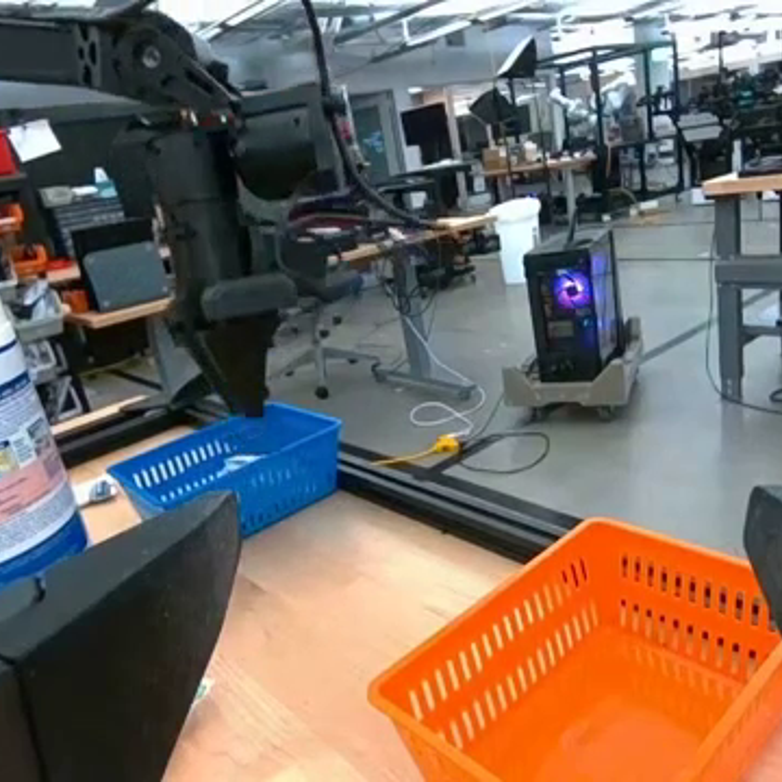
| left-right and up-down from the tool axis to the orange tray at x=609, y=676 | 3.0in right and 7.3in down |
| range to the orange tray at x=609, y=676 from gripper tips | 10.2in |
